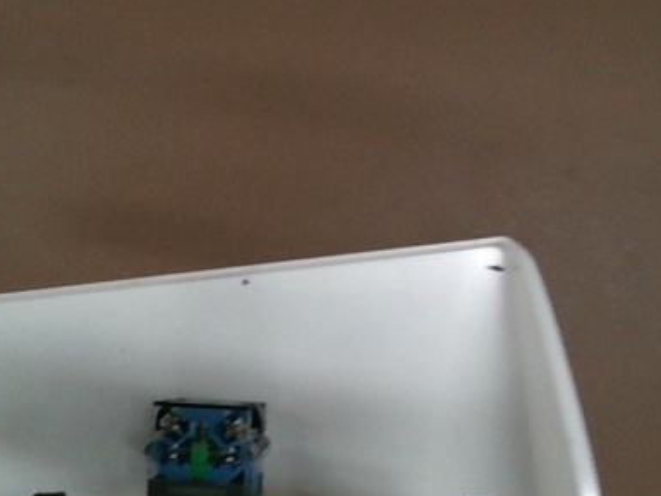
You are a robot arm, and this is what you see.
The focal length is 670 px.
nearer item, the spot at <337, 294> vs the spot at <7, 256>: The spot at <337, 294>.
estimated depth of the spot at <539, 57>: 45 cm.
the spot at <591, 338> distance to camera: 43 cm.
the spot at <467, 471> distance from the spot at <591, 338>: 23 cm.
Euclidean distance the spot at <321, 368> to the spot at <7, 256>: 32 cm.
measured depth of the spot at <467, 471>: 23 cm.
the spot at <460, 357> ↔ the spot at <539, 57> distance: 29 cm.
